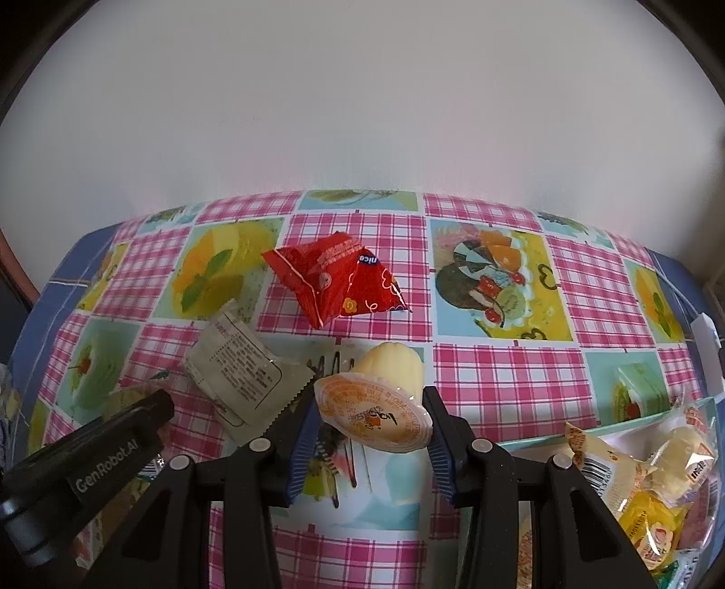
Tell me by how much the spot at (182, 208) is farther from the camera than the spot at (207, 261). (in centimetres) No need to be exact. Roughly 6cm.
Tell me the distance between the spot at (319, 470) and the spot at (207, 261). (in centimetres) No need to be exact. Roughly 21cm.
What distance separates the spot at (505, 315) from the camera? (in centimetres) No need to be exact. Roughly 19cm.
